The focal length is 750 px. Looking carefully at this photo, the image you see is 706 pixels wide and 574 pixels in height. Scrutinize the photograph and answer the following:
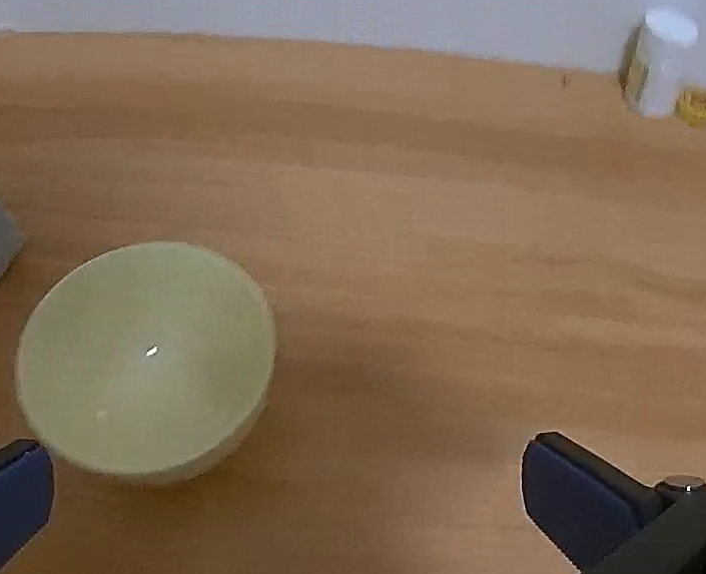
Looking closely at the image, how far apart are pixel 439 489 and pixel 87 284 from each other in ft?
0.618

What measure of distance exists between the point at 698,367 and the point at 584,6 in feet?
0.845

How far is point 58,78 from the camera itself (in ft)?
1.702

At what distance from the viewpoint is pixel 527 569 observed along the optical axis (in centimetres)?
31.5

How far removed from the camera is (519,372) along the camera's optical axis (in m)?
0.377

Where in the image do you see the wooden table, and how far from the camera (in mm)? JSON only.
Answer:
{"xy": [500, 260], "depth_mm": 418}

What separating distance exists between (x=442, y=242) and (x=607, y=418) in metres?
0.137

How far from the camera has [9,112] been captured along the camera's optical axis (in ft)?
1.634

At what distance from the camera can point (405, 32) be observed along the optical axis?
20.46 inches

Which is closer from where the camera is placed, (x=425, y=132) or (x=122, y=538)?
(x=122, y=538)

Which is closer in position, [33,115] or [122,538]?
[122,538]

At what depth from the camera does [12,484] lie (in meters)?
0.116

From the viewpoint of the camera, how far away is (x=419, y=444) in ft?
1.163

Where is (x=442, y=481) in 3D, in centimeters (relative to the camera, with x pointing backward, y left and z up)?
(-34.2, -4.3, -9.1)

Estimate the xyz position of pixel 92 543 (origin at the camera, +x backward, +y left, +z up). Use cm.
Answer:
(-32.0, 12.0, -12.1)

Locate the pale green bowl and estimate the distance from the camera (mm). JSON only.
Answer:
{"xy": [144, 366], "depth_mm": 342}

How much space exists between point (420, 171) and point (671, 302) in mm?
172

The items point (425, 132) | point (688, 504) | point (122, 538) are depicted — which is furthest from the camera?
point (425, 132)

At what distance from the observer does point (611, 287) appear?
40.8 centimetres
